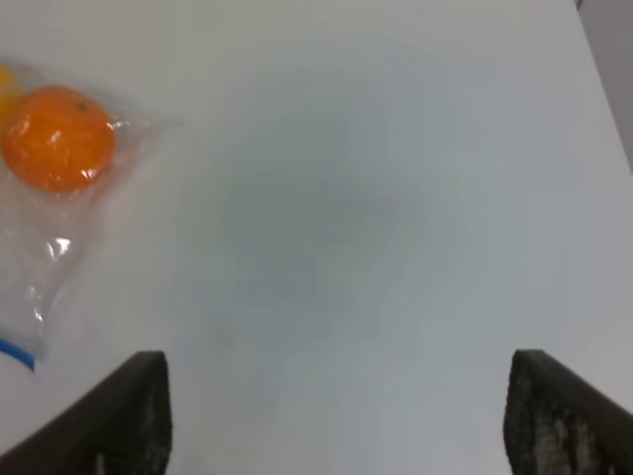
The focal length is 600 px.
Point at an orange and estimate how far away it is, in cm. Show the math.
Position in the image: (57, 136)
Endpoints: (32, 186), (84, 95)
Span in pixels = sqrt((84 - 32)^2 + (186 - 95)^2) = 105 px
Physical span ≈ 7.5 cm
Distance = focal length * physical span / span in pixels = 600 * 7.5 / 105 = 42.9 cm
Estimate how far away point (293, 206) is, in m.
0.463
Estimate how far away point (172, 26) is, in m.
0.555
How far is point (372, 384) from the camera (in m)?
0.396
